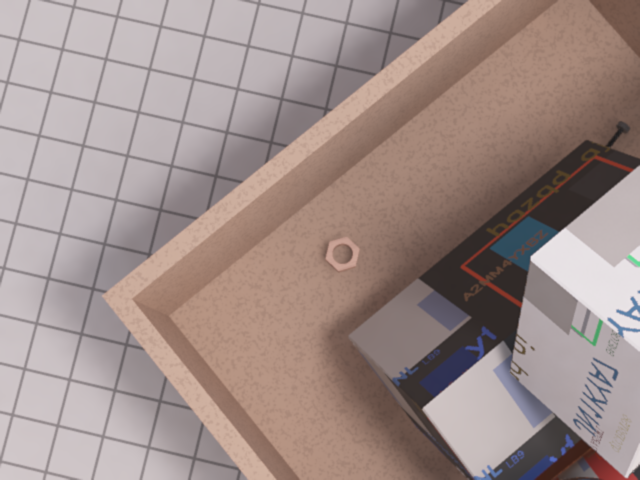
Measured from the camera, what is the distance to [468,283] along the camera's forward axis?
0.552 metres

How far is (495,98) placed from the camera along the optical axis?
640 mm

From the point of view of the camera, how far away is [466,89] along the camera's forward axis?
25.24 inches

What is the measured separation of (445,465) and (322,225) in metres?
0.140

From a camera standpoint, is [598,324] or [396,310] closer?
[598,324]

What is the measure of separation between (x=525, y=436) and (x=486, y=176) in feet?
0.545

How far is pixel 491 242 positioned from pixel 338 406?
12.3cm

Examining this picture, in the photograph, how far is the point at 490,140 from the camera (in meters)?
0.637

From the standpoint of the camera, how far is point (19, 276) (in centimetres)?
63.4

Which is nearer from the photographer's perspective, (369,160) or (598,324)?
(598,324)

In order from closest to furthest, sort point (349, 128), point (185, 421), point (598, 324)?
1. point (598, 324)
2. point (349, 128)
3. point (185, 421)

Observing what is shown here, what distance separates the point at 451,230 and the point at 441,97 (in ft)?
0.237

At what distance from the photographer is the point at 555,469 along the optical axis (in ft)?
2.006

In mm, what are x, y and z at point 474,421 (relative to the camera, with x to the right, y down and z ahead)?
(66, 77, 508)

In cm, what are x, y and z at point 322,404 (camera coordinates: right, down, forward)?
(0.1, 8.5, 62.1)

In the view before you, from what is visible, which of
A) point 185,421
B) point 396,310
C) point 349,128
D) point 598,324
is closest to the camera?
point 598,324

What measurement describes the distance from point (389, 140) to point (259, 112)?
0.235 feet

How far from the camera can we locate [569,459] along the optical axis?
61.2 centimetres

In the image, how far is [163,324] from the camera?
0.560 metres

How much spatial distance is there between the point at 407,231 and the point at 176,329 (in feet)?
0.432

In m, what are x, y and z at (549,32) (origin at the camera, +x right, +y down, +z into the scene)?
(0.124, -0.112, 0.644)

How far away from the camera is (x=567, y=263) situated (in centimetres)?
42.5
